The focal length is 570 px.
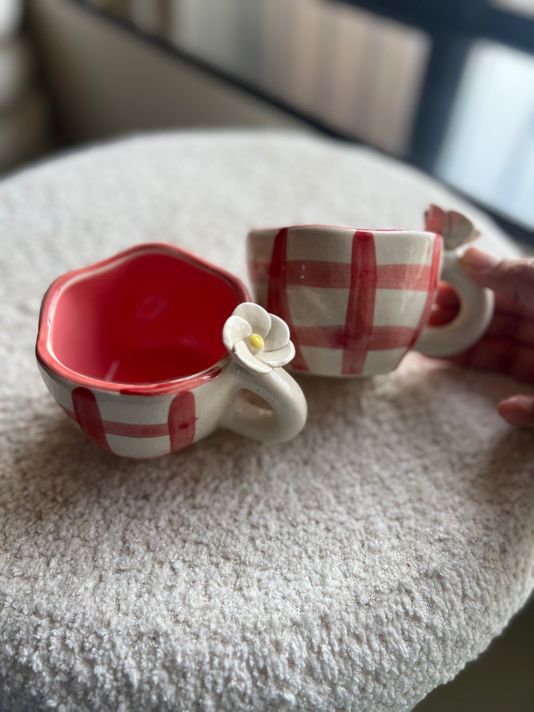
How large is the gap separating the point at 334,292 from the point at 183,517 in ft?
0.55

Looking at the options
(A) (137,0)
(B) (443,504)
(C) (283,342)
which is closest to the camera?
(C) (283,342)

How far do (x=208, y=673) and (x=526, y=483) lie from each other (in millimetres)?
236

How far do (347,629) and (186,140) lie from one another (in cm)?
56

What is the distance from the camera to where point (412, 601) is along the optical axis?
328mm

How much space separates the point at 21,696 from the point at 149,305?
0.84 feet

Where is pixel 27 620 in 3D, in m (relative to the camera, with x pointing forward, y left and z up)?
(0.30, 0.13, -0.14)

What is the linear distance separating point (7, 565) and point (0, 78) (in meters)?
1.01

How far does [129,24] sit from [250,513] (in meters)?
1.07

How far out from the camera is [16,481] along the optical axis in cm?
37

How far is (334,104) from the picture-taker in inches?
41.8

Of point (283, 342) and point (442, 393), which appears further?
point (442, 393)

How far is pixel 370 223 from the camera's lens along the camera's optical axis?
22.5 inches

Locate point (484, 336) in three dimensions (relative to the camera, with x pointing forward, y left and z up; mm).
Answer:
(461, -175, 16)

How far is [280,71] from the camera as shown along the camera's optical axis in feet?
3.58

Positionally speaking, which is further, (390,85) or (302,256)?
(390,85)

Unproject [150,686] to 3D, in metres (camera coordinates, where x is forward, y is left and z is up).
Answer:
(0.29, 0.06, -0.17)

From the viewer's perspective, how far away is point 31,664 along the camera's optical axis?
0.29 m

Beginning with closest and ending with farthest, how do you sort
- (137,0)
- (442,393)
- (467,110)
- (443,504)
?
(443,504)
(442,393)
(467,110)
(137,0)

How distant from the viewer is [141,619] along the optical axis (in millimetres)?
309

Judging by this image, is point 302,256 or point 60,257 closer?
point 302,256

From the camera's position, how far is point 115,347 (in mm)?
428

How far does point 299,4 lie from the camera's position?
3.33 feet
